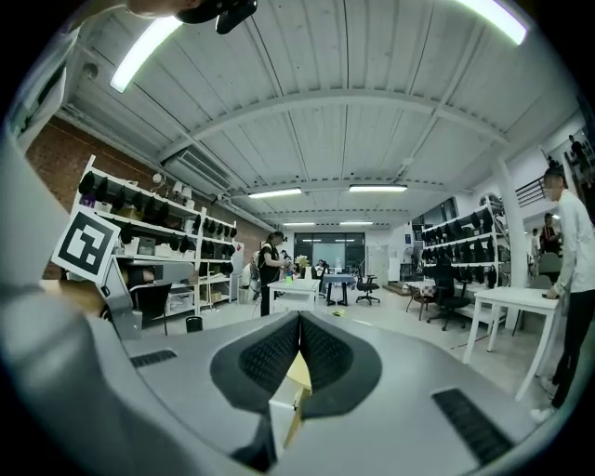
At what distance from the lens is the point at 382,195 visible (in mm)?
3445

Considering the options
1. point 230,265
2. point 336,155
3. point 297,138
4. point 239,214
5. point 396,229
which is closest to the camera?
point 297,138

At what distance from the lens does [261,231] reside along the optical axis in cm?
579.7

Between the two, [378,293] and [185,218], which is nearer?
[185,218]

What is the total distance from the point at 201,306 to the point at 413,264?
6.931 m

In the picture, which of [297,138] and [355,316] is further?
[355,316]

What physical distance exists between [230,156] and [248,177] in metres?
0.734

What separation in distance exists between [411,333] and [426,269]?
6.227ft

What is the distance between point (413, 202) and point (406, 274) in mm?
2943

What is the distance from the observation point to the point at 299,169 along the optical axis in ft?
8.780

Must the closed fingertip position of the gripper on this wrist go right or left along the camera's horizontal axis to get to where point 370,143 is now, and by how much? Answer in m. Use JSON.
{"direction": "right", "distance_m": 1.126}

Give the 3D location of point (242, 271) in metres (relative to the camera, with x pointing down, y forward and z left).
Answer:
(0.791, 3.563, 1.550)

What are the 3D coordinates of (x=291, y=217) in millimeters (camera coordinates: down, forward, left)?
(-932, 5101, 317)

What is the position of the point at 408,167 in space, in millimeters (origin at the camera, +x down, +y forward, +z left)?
(-1494, 2197, -2166)

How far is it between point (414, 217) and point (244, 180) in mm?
5729

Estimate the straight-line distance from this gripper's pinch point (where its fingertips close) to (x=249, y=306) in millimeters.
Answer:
3323

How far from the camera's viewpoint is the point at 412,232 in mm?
4805

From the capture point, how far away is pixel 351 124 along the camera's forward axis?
1528 millimetres

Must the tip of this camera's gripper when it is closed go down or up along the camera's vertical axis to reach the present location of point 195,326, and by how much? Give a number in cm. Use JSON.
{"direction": "down", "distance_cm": 107.4}

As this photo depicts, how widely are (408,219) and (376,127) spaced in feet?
14.423

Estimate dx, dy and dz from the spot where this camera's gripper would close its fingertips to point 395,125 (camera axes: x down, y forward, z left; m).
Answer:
(-1.686, 1.275, -1.333)

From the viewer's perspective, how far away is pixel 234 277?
323.5cm

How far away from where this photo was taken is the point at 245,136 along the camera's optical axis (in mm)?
1777

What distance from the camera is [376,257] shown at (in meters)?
5.070

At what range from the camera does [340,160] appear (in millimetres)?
2319

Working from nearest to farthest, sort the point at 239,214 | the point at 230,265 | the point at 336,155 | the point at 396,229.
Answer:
the point at 336,155 → the point at 230,265 → the point at 239,214 → the point at 396,229

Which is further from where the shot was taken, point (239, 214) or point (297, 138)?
point (239, 214)
